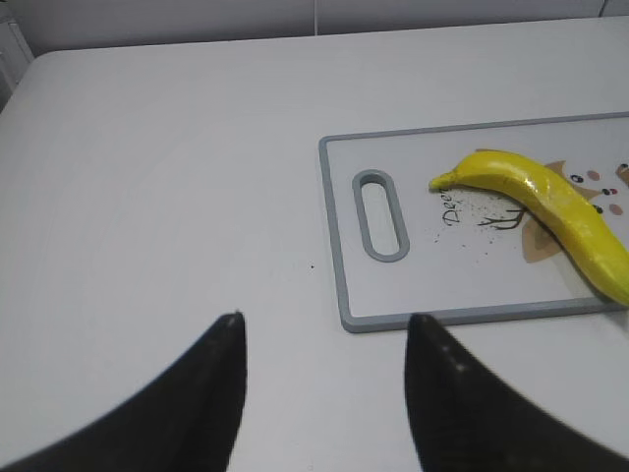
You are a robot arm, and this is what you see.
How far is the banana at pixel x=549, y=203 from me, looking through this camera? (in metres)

~0.41 metres

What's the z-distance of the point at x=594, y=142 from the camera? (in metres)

~0.49 metres

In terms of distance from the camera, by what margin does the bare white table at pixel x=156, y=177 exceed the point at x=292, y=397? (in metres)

~0.15 metres

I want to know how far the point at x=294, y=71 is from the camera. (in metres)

~0.61 metres

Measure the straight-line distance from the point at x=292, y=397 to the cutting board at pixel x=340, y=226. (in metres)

~0.16 metres

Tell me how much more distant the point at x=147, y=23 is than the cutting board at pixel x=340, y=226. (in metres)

~0.22 metres

